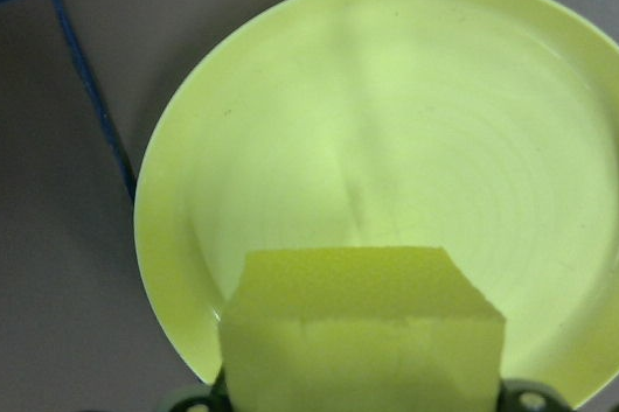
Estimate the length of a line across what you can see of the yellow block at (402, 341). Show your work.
Real size ≈ 5.7 cm
Endpoints: (221, 341), (503, 341)
Size in the image = 503 − 221 = 282 px
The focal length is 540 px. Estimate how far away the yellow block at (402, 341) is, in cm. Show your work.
Depth = focal length × real size ÷ size in the image = 540 × 5.7 ÷ 282 = 10.9 cm
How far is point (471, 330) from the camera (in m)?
0.108
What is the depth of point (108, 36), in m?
0.191
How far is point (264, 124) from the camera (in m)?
0.196
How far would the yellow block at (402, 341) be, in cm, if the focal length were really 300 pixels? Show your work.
Depth = focal length × real size ÷ size in the image = 300 × 5.7 ÷ 282 = 6.1 cm
